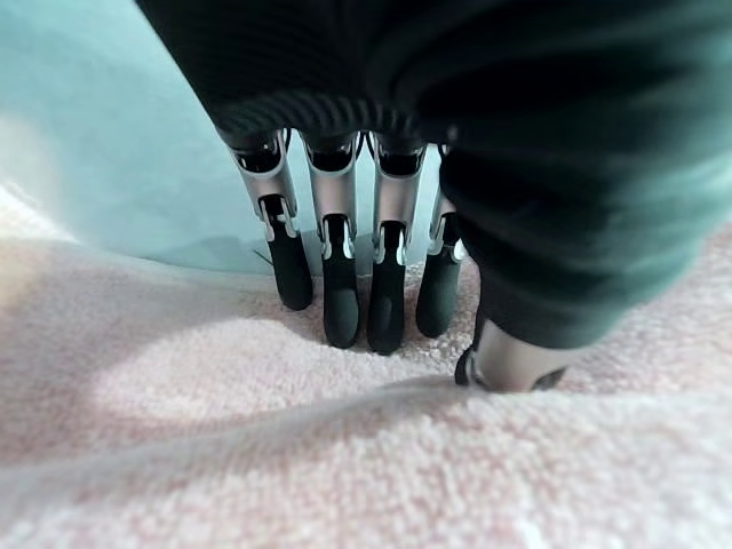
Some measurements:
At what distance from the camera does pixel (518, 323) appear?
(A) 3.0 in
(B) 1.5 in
A

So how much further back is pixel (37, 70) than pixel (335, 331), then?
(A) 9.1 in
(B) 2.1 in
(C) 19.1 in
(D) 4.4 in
B

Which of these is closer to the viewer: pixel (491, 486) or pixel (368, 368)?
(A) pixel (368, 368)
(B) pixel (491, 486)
B

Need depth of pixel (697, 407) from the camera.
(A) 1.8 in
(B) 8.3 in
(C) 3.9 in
C

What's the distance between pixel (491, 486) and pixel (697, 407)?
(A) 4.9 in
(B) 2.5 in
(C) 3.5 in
B

